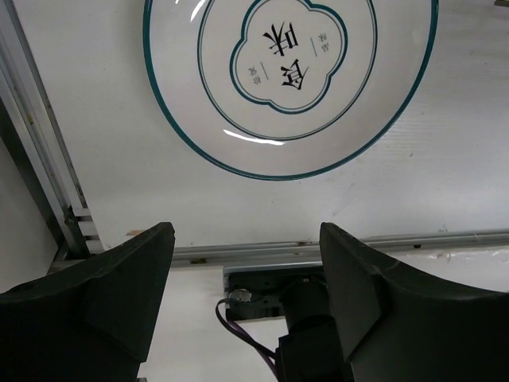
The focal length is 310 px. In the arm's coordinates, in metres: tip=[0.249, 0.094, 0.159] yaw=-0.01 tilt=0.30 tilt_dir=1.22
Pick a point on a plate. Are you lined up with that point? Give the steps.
Plate: pixel (278, 89)
Going straight down, the gripper lands at: (233, 126)
Gap right in the picture ≈ 0.037 m
Gap up in the picture ≈ 0.028 m
Picture right, in the arm's axes = (cos(yaw), sin(yaw)) = (cos(-0.01), sin(-0.01)) = (1.000, -0.010)
Picture up, in the arm's axes = (-sin(yaw), cos(yaw)) = (0.010, 1.000)
Move = gap right × picture right + gap up × picture up = 0.037 × (1.000, -0.010) + 0.028 × (0.010, 1.000) = (0.037, 0.028) m
Target = tip + move = (0.249, 0.094) + (0.037, 0.028) = (0.286, 0.122) m
Length of the move = √(0.037² + 0.028²) = 0.046 m
Lined up (within 0.02 m)? 0.046 ≥ 0.02, so no
